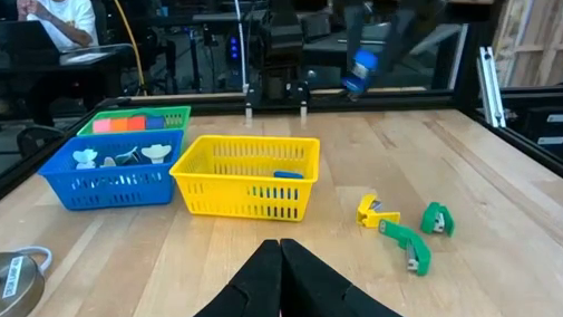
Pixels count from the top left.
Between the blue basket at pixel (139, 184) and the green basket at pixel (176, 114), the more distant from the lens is the green basket.
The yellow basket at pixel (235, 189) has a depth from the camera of 37 centimetres.
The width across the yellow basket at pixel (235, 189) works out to 15 centimetres.
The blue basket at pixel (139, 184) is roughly 14 centimetres across.
